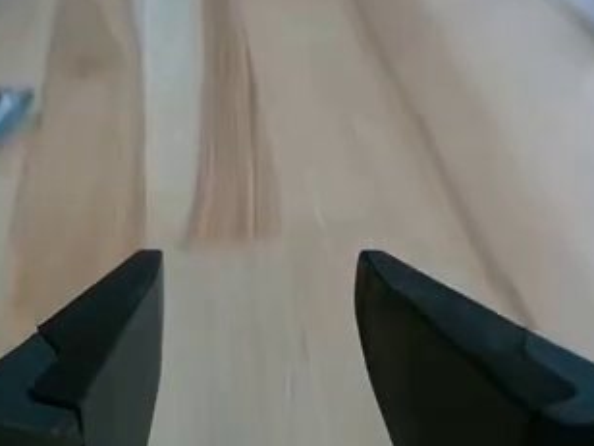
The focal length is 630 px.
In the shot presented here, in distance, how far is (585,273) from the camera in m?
0.190

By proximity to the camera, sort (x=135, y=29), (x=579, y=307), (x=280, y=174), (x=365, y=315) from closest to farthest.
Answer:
(x=365, y=315) < (x=579, y=307) < (x=280, y=174) < (x=135, y=29)

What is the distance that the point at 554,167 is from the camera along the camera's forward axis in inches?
8.62

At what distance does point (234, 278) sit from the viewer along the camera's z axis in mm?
180

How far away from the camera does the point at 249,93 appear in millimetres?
238

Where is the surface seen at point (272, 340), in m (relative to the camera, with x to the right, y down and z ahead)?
(-0.007, 0.031, 0.168)

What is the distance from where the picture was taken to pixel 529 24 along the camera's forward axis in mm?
280

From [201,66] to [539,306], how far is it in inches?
5.92

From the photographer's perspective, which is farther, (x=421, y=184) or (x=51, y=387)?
(x=421, y=184)

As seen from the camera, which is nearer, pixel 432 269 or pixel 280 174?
pixel 432 269

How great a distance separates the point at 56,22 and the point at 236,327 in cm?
17.9

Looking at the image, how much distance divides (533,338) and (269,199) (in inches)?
5.08

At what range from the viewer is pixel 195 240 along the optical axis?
189 millimetres

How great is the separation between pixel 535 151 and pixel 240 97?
0.105 meters

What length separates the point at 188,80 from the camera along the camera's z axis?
24.2 centimetres

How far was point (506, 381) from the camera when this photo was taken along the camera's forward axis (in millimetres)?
70

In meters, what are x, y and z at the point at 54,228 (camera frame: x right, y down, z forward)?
(-0.076, 0.002, 0.189)

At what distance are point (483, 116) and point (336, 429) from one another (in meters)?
0.133

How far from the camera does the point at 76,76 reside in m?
0.241

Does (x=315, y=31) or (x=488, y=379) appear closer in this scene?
(x=488, y=379)

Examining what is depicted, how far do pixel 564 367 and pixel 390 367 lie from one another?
1.11 inches

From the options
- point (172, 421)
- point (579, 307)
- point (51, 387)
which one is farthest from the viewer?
point (579, 307)

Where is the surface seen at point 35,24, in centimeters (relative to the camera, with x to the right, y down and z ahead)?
(-11.8, -9.0, 26.6)
